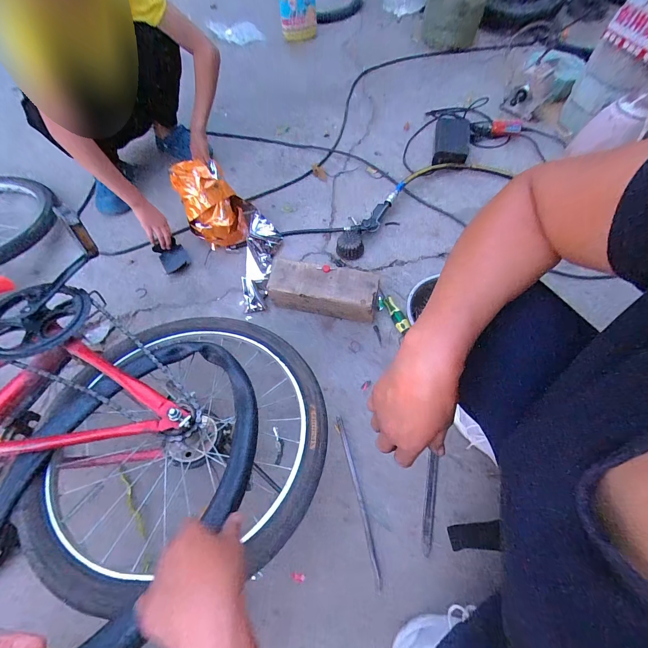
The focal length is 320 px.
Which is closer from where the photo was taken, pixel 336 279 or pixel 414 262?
pixel 336 279

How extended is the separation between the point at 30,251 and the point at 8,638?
87.6cm

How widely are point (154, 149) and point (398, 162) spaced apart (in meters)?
0.789

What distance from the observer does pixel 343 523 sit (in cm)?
60.5

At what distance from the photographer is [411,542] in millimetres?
575

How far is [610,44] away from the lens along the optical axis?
90.0cm

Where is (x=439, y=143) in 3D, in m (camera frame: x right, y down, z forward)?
(0.408, -0.638, 1.124)

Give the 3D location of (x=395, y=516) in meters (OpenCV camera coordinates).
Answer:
(0.134, 0.362, 0.599)

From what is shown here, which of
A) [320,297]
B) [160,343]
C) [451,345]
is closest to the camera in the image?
[451,345]

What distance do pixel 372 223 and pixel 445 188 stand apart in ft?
0.852

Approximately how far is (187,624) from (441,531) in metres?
0.491

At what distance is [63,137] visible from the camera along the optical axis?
65.0cm

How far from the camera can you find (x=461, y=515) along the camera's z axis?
1.920 ft

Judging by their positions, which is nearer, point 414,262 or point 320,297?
point 320,297

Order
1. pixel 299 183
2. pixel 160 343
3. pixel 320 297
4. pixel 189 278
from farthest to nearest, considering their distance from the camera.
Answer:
1. pixel 299 183
2. pixel 189 278
3. pixel 320 297
4. pixel 160 343

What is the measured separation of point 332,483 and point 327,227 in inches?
25.70

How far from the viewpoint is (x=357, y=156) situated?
100.9cm

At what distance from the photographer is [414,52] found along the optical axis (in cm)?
126.2

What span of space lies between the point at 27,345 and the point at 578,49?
1.974 meters

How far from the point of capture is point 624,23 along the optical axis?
2.798 ft

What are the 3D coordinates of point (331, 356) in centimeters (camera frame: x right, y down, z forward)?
(1.8, 7.7, 74.7)

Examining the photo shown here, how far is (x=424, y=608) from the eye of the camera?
53.0 cm
